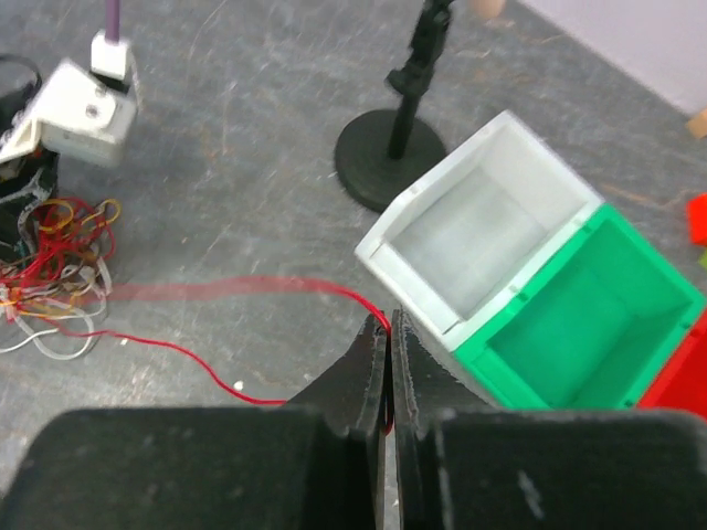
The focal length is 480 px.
### Which one's nearer, the point at (286, 39) or the point at (24, 488)?
A) the point at (286, 39)
B) the point at (24, 488)
B)

### Please report the distance between the lens and the point at (608, 396).
A) 0.364 metres
B) 0.250 metres
C) 0.530 metres
A)

### distance camera the point at (302, 216)
A) 0.665 metres
B) 0.305 metres
C) 0.450 metres
D) 0.982 metres
C)

### Find the depth of the point at (615, 298).
A) 0.444 metres
B) 0.316 metres
A)

